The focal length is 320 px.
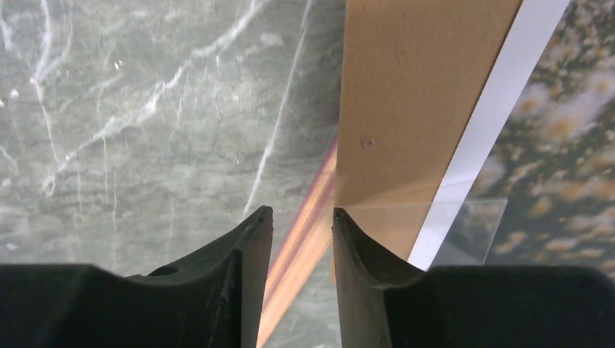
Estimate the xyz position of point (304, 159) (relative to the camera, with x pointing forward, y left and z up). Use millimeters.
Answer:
(168, 5, 7)

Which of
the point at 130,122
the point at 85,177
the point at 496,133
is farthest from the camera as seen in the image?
the point at 85,177

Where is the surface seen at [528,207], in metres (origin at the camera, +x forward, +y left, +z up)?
(0.175, -0.121, -0.020)

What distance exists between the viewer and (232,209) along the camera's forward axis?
0.192 meters

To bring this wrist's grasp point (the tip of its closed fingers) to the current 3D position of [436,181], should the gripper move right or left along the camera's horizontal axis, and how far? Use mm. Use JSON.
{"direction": "right", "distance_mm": 63}

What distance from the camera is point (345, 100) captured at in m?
0.124

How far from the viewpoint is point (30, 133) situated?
0.514 ft

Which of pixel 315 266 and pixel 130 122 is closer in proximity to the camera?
pixel 130 122

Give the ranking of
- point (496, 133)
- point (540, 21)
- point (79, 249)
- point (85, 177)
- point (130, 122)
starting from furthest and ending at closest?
point (79, 249), point (85, 177), point (130, 122), point (496, 133), point (540, 21)

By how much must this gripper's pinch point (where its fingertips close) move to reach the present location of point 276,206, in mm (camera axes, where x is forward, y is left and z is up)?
(42, 16, -2)

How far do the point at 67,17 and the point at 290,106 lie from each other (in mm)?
95

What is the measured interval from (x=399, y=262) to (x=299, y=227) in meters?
0.127

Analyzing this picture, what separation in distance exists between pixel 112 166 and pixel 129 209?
0.112ft

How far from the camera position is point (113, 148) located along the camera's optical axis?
16.3 cm

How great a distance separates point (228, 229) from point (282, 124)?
0.087m

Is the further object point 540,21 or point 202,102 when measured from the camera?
point 202,102

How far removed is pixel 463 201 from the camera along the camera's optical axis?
0.534 ft

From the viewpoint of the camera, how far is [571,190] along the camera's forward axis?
0.169 m

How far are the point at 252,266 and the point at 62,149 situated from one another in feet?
0.440

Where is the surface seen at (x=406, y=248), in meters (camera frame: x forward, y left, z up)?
(0.175, -0.052, -0.042)

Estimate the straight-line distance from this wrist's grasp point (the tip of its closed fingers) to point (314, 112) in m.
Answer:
0.048

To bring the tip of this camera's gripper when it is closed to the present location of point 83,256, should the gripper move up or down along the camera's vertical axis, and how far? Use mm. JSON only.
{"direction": "down", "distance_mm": 41}

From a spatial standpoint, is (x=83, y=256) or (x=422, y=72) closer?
(x=422, y=72)

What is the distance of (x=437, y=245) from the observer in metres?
0.181

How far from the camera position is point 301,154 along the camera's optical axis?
0.546 ft

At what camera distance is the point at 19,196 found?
184 millimetres
